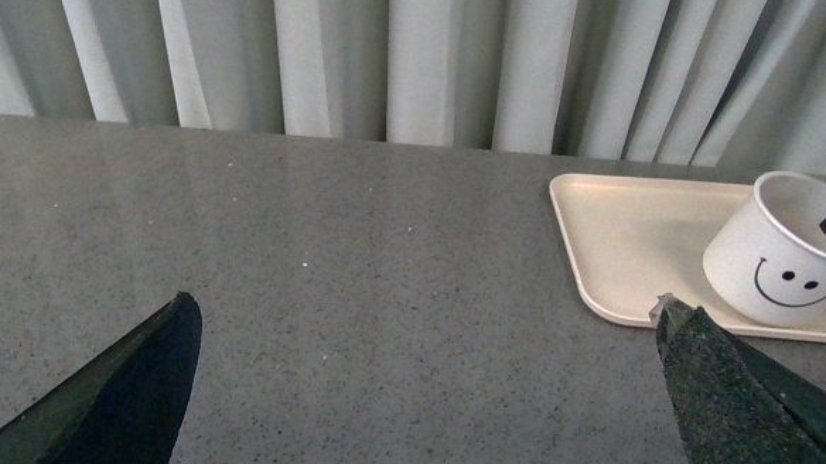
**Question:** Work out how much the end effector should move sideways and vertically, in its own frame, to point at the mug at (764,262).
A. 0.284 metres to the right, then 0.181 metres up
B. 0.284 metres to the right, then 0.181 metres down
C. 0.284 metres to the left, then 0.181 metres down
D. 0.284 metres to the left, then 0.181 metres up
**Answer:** B

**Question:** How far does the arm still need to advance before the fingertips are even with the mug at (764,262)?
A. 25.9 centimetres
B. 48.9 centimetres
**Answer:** A

